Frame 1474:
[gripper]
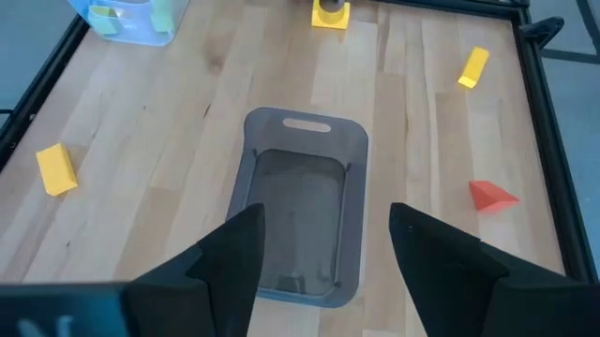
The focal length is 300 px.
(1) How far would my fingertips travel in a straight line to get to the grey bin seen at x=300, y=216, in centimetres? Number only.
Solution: 27.4
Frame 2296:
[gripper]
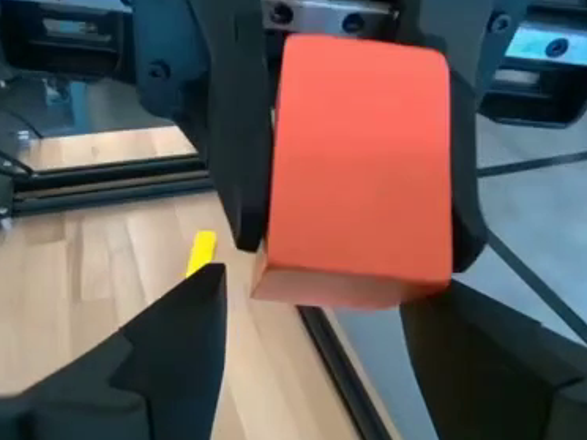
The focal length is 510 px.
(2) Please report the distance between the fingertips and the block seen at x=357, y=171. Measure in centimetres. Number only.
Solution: 3.1
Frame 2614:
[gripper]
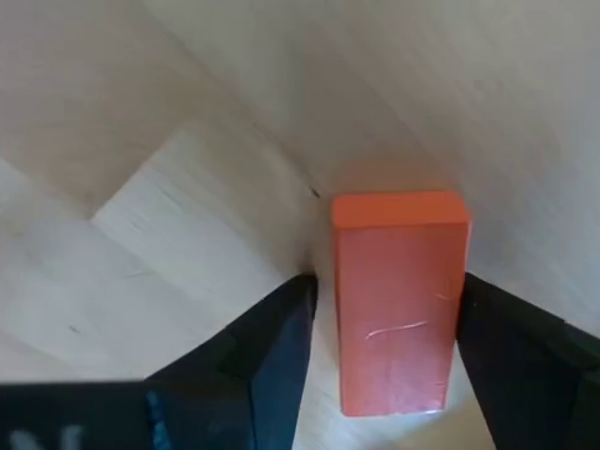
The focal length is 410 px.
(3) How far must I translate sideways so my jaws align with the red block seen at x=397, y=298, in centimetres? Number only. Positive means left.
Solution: -0.1
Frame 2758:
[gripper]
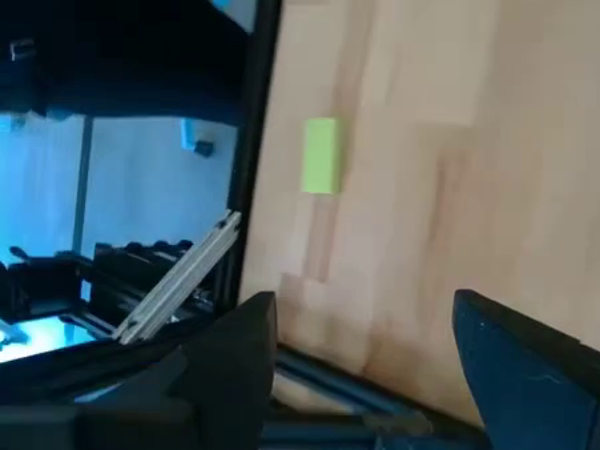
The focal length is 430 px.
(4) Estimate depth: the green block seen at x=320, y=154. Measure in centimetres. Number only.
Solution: 36.6
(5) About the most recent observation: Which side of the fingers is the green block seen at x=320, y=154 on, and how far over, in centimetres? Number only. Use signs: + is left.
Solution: 2.1
